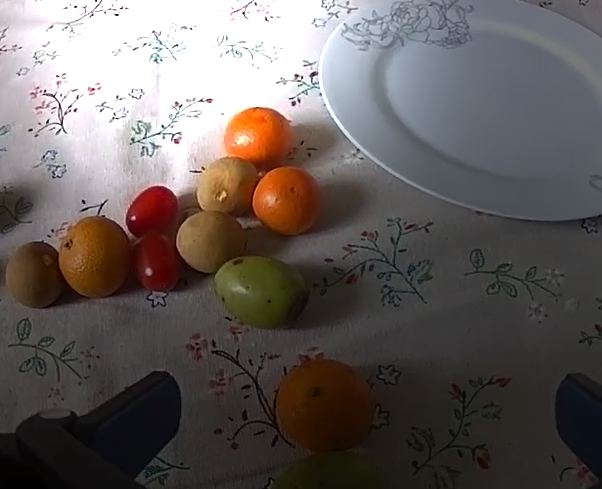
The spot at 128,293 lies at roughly 0.244 meters from the camera.
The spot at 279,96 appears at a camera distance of 0.322 meters.
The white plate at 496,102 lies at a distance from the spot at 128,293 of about 0.226 meters.
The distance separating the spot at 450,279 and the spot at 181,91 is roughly 0.191 meters.
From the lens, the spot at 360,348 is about 0.228 meters away.
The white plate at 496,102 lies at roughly 0.314 meters from the camera.
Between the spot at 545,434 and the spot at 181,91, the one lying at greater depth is the spot at 181,91.
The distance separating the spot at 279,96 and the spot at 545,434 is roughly 0.226 meters.
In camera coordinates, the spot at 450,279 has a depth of 0.247 meters.
